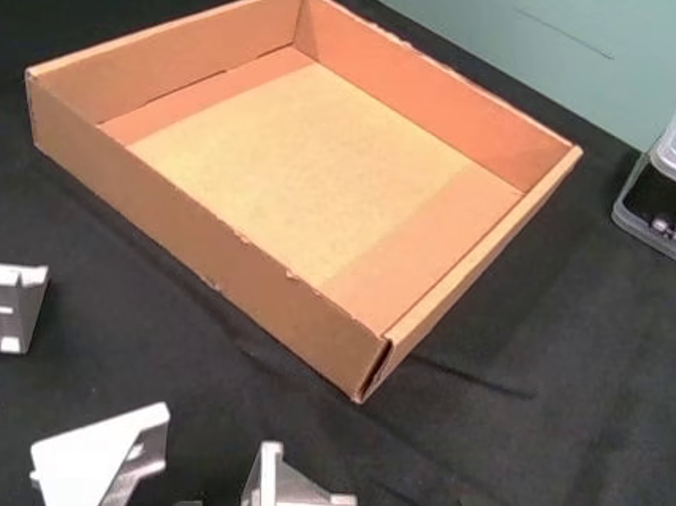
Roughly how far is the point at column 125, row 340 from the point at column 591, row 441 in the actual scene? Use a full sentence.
Measured point to point, the point at column 125, row 340 and the point at column 591, row 441 are 196 millimeters apart.
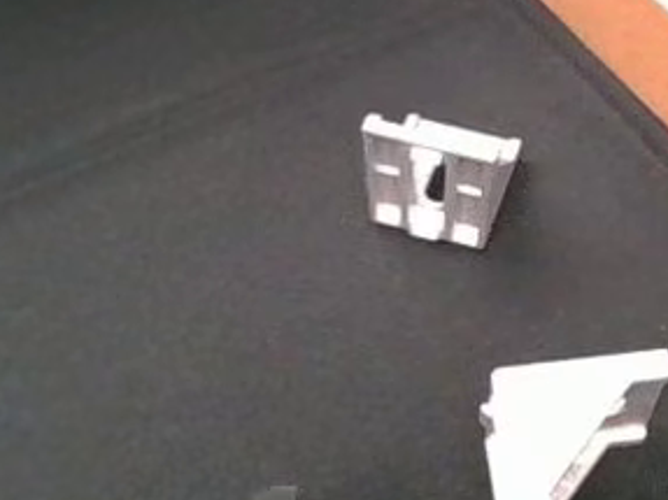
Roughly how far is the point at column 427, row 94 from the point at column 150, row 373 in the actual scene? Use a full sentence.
Measured point to point, the point at column 427, row 94 and the point at column 150, row 373 are 123 millimeters apart.
